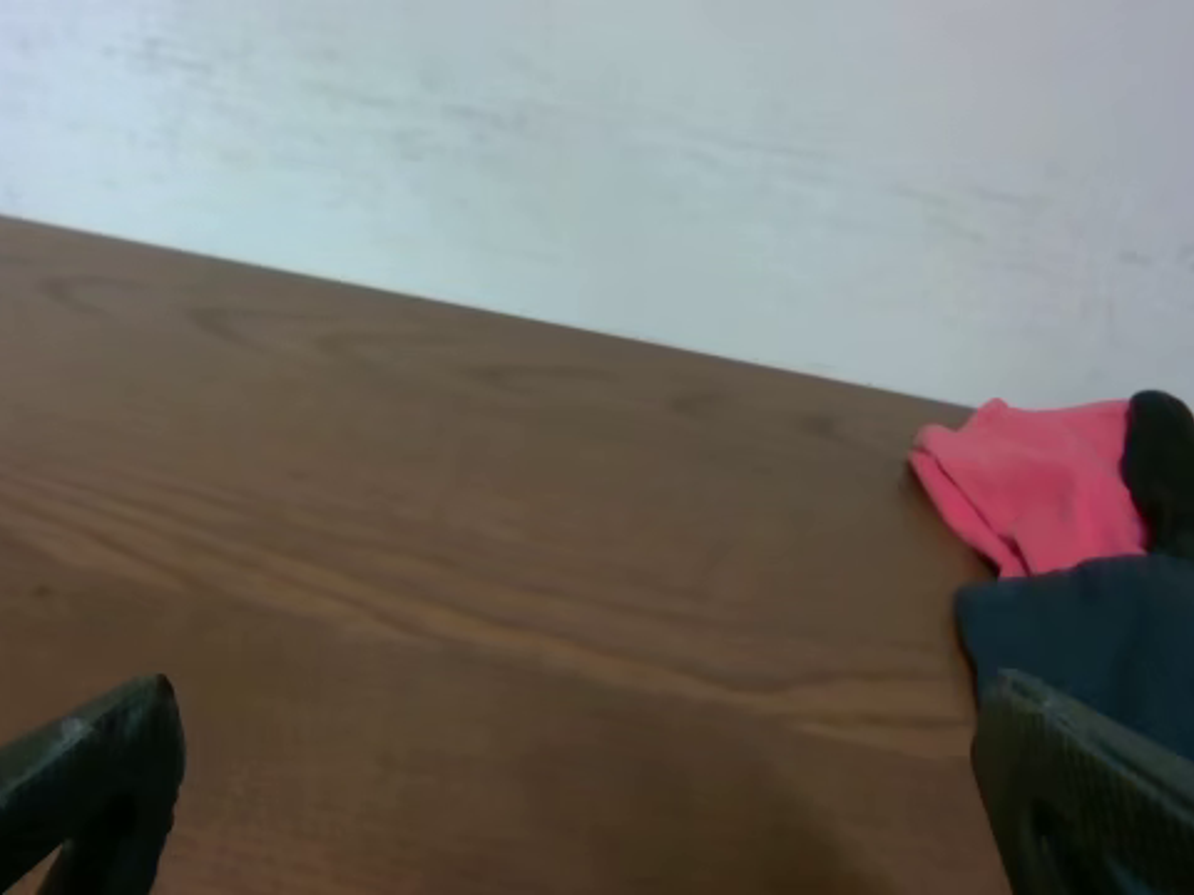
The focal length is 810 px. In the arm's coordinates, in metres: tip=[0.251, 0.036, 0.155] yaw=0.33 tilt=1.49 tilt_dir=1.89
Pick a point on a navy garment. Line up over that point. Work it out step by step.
Navy garment: at (1190, 672)
Where the gripper would land: below the image
Offset right in the image ≈ 0.253 m
Offset up in the image ≈ 0.161 m
Image right, in the arm's axes = (cos(yaw), sin(yaw)) = (cos(0.33), sin(0.33)) = (0.946, 0.324)
Image up, in the arm's axes = (-sin(yaw), cos(yaw)) = (-0.324, 0.946)
Move = offset right × image right + offset up × image up = 0.253 × (0.946, 0.324) + 0.161 × (-0.324, 0.946) = (0.187, 0.234) m
Goal = tip + move = (0.251, 0.036) + (0.187, 0.234) = (0.438, 0.270) m
Length of the move = √(0.187² + 0.234²) = 0.300 m
Already lined up (within 0.02 m)? 0.300 ≥ 0.02, so no
